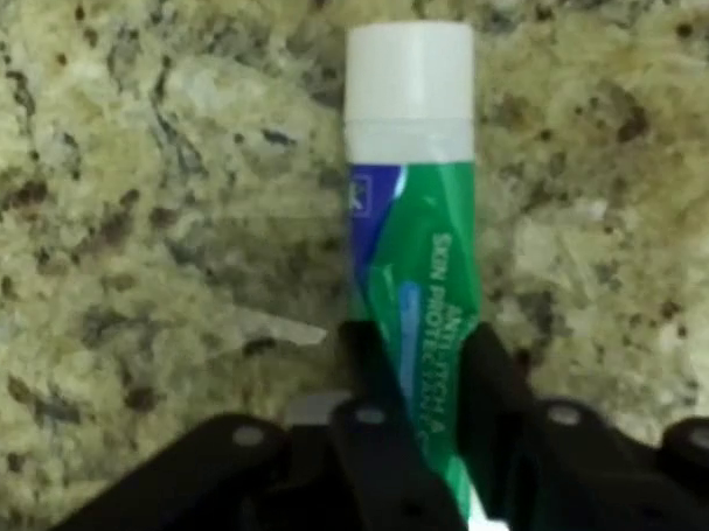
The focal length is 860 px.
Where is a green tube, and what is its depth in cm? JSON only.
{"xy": [445, 239], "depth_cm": 15.8}
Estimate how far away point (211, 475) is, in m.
0.110
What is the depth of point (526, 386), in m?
0.141
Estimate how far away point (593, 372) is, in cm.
18.1
